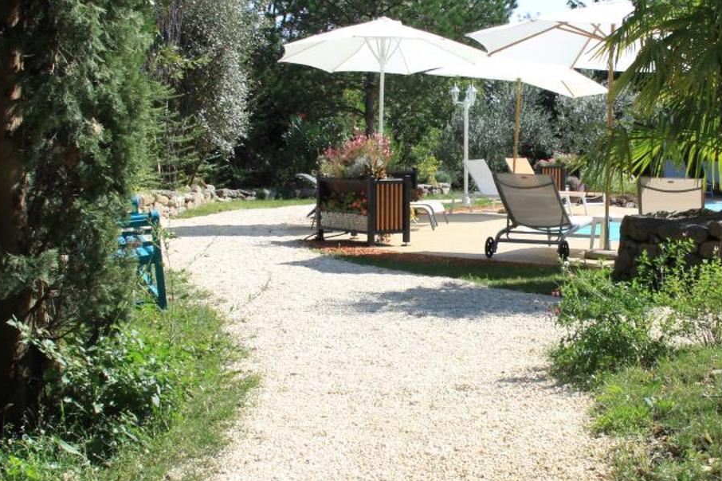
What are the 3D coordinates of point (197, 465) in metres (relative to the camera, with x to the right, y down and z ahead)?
(-0.73, 1.02, 4.84)

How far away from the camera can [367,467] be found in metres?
4.64

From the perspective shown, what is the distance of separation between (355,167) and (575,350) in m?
7.10

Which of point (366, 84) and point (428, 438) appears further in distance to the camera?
point (366, 84)

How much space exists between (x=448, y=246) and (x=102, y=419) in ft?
23.9

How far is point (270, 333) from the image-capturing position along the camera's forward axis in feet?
24.5

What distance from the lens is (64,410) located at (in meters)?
5.34

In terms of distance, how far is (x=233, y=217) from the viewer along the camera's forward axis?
16.2 meters

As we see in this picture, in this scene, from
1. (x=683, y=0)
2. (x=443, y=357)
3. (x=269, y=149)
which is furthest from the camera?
(x=269, y=149)

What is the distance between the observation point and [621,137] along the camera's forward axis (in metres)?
9.18

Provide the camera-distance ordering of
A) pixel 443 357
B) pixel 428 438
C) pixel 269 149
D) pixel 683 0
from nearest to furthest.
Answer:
pixel 428 438 → pixel 443 357 → pixel 683 0 → pixel 269 149

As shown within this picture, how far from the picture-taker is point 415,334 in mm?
7251

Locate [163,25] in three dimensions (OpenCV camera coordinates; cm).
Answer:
(-379, -422, 2084)

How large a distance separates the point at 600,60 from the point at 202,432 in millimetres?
8048

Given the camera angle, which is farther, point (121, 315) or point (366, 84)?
point (366, 84)

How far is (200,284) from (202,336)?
95.5 inches

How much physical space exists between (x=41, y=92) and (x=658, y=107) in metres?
5.95

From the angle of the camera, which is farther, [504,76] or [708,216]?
[504,76]

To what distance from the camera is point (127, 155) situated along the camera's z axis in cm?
543

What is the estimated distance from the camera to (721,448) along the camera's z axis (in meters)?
3.89

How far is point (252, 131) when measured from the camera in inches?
936

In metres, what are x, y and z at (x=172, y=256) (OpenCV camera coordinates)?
(-1.94, 0.16, 11.16)

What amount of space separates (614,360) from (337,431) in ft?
5.29
